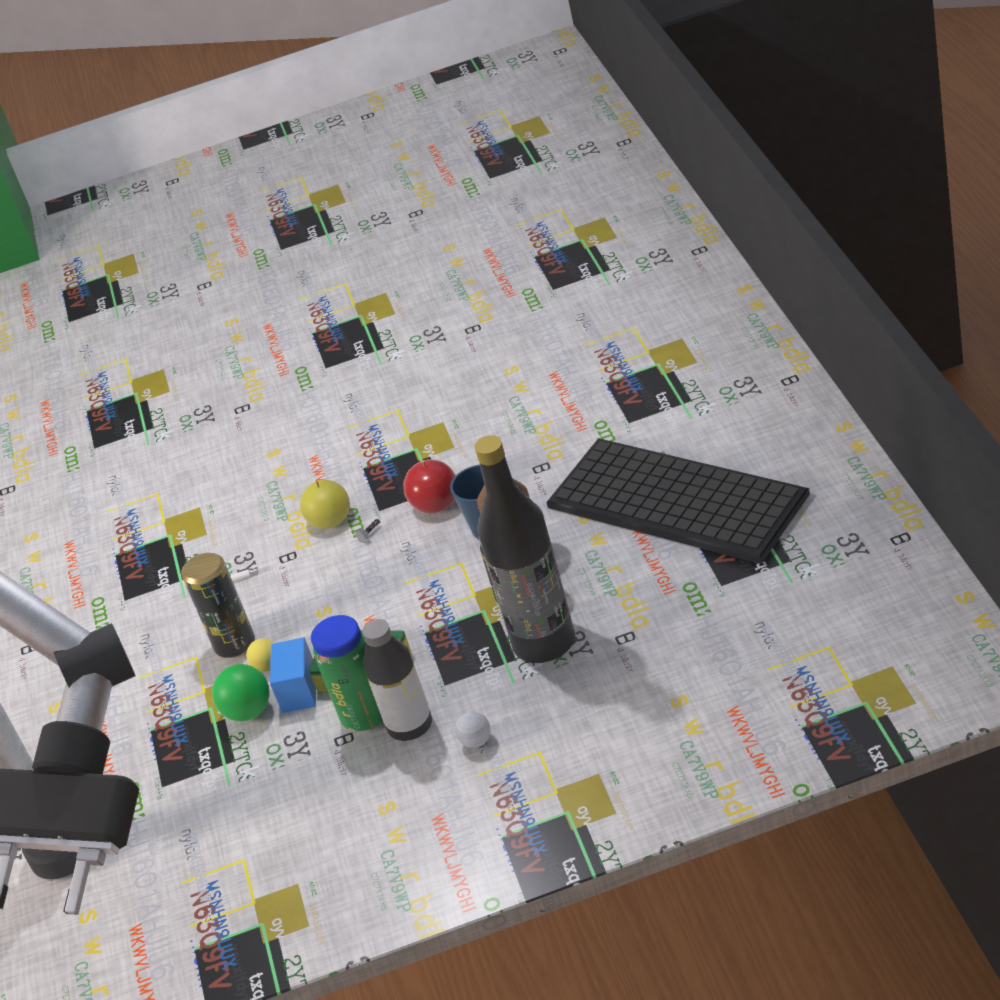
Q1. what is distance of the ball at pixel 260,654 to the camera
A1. Depth: 2.41 metres.

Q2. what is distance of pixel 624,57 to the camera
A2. Depth: 3.17 metres.

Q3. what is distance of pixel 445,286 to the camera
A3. Depth: 2.97 metres.

